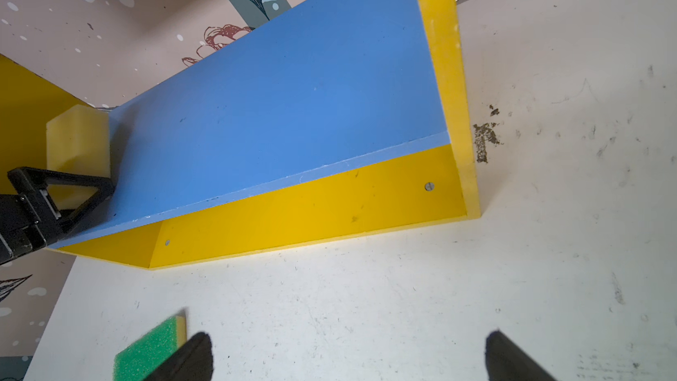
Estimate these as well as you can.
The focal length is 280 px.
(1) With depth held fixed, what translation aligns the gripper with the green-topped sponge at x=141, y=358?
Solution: 271 millimetres left, 264 millimetres down.
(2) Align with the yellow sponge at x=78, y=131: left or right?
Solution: Left.
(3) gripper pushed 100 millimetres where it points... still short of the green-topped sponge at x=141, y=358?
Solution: Yes.
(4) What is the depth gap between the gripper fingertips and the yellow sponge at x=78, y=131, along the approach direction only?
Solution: 236 millimetres.
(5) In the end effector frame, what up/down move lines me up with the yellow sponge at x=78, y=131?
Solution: 3 millimetres up.
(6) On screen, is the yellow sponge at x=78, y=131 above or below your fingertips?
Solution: Above.
